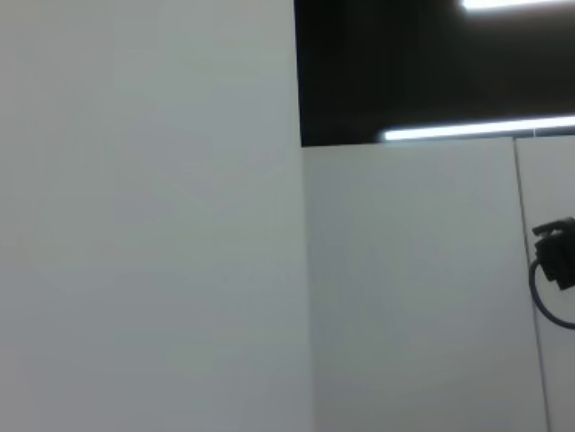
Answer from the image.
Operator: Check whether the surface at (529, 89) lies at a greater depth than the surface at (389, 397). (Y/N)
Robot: Y
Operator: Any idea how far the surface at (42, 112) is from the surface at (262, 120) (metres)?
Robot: 0.25 metres
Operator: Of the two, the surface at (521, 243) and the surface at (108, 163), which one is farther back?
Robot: the surface at (521, 243)
